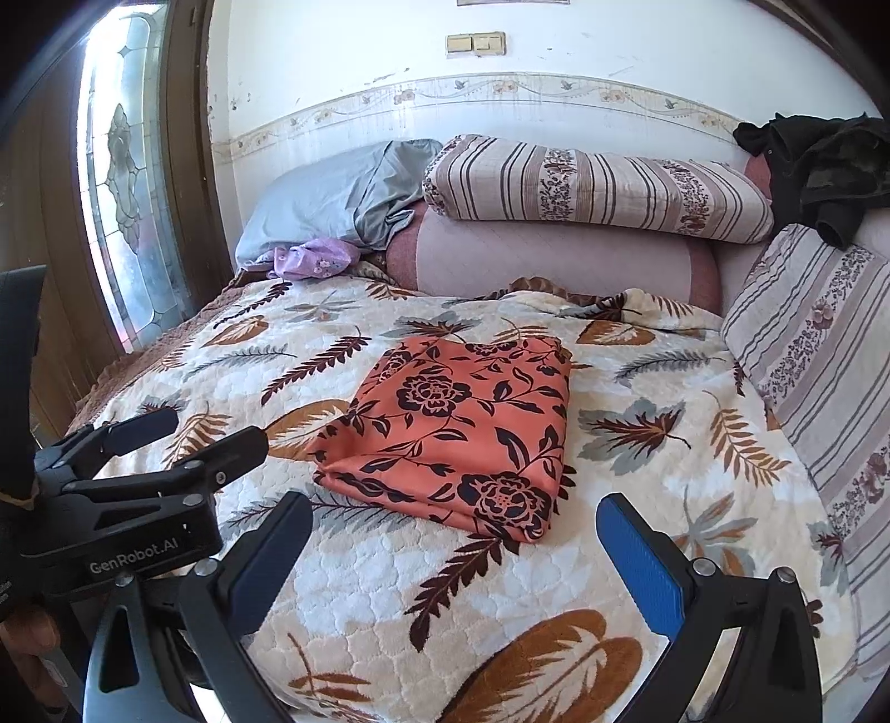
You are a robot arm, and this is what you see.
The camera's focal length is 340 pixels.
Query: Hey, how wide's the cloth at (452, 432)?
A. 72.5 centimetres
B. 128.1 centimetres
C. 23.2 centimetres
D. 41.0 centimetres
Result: C.
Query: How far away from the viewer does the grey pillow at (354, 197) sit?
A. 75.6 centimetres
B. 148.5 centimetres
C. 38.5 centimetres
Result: A.
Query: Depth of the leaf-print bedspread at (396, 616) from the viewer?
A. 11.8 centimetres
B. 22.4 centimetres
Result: B.
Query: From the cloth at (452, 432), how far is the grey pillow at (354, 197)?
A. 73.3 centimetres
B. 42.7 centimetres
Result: A.
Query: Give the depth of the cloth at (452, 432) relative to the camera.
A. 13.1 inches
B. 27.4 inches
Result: A.
